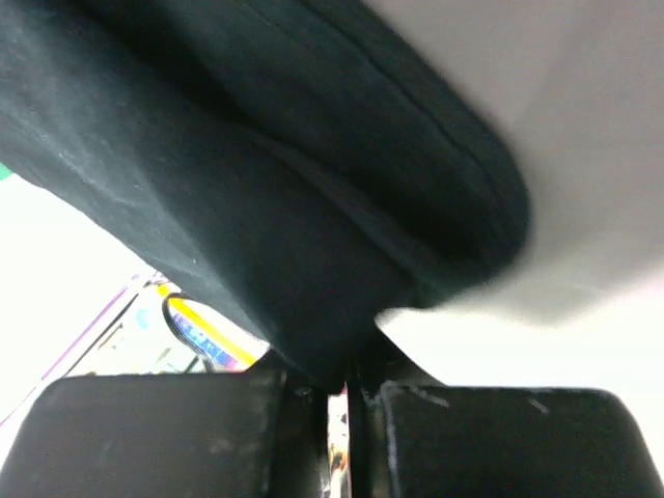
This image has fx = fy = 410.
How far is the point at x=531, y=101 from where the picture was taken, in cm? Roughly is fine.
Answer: roughly 5 centimetres
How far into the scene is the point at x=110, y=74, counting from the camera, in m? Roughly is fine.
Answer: roughly 0.09 metres
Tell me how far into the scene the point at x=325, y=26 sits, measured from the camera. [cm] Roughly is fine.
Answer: roughly 6 centimetres
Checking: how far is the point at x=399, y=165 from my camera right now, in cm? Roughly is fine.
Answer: roughly 8 centimetres
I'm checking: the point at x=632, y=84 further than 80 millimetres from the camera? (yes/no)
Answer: no
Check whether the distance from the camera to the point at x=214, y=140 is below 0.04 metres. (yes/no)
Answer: no
